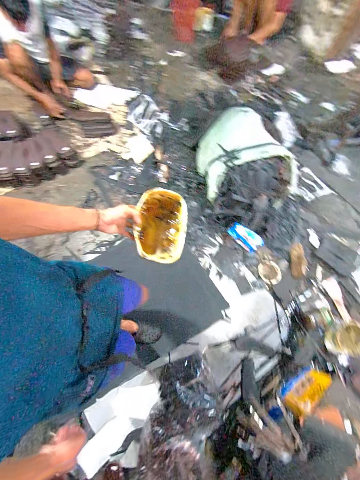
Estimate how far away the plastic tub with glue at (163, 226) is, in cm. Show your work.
Edges: (160, 188), (160, 263)
True size ≈ 22.3 cm
Apparent size = 263 - 188 = 75 px
Focal length ≈ 200 px
Distance from the camera = focal length × true size / apparent size = 200 × 22.3 / 75 = 59.5 cm
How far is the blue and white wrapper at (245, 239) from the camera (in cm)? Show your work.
Edges: (234, 223), (262, 246)
True size ≈ 24.8 cm
Apparent size = √((262 - 234)² + (246 - 223)²) = 36 px
Distance from the camera = focal length × true size / apparent size = 200 × 24.8 / 36 = 137.8 cm
